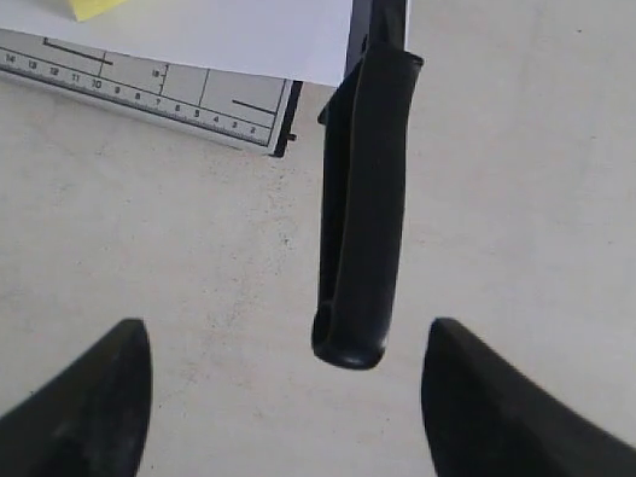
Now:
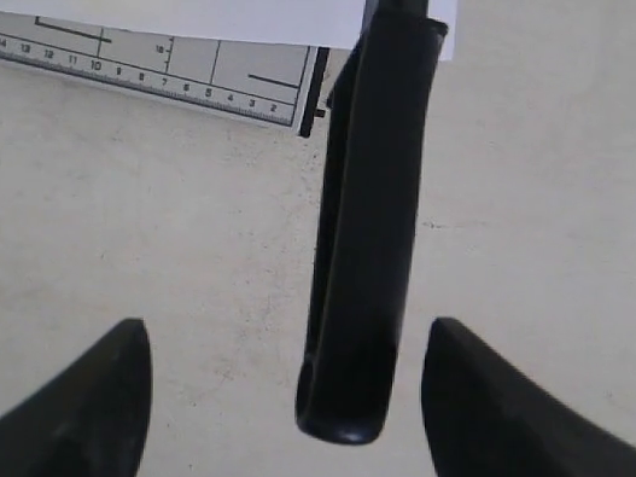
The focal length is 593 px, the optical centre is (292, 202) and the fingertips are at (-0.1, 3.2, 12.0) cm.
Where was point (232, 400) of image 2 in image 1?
[196, 402]
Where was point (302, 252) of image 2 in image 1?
[265, 264]
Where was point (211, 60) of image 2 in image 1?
[201, 86]
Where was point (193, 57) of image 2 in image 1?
[185, 82]
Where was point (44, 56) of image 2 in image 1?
[49, 72]
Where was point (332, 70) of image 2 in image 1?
[305, 100]
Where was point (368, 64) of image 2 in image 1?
[365, 85]
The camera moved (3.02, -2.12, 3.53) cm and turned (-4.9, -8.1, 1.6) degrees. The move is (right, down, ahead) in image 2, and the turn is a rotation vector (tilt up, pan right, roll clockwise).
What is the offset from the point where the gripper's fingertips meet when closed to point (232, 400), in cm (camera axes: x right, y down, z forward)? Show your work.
In image 1: (196, 402)
Lens distortion: small
Without the rotation = (196, 402) rotated by (4.9, 8.1, -1.6) degrees = (287, 346)
Shift in x = 287 − 232 = 55 px
Pixels from centre = 287 − 292 = -5 px
Depth = (focal length × move right − pixels from centre × move ahead) / shift = (593 × 3.02 − (-5) × 3.53) / 55 = (1790.86 − (-17.65)) / 55 = 1808.51 / 55 = 32.9 cm
Right of the camera = (x − centre x) × depth / focal length = (232 − 292) × 32.9 / 593 = -3.3 cm
Down from the camera = (y − centre y) × depth / focal length = (400 − 202) × 32.9 / 593 = 11.0 cm
Offset = (right, down, depth) − fingertips = (-3.3, 11.0, 32.9) − (-0.1, 3.2, 12.0) = (-3.2, 7.8, 20.9) cm
Is that point where the fingertips would close? no
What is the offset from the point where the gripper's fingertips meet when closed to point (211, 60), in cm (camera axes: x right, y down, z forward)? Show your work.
In image 1: (201, 86)
Lens distortion: small
Without the rotation = (201, 86) rotated by (4.9, 8.1, -1.6) degrees = (281, 35)
Shift in x = 281 − 211 = 70 px
Pixels from centre = 281 − 292 = -11 px
Depth = (focal length × move right − pixels from centre × move ahead) / shift = (593 × 3.02 − (-11) × 3.53) / 70 = (1790.86 − (-38.83)) / 70 = 1829.69 / 70 = 26.1 cm
Right of the camera = (x − centre x) × depth / focal length = (211 − 292) × 26.1 / 593 = -3.6 cm
Down from the camera = (y − centre y) × depth / focal length = (60 − 202) × 26.1 / 593 = -6.2 cm
Offset = (right, down, depth) − fingertips = (-3.6, -6.2, 26.1) − (-0.1, 3.2, 12.0) = (-3.5, -9.4, 14.1) cm
Is that point where the fingertips would close? no
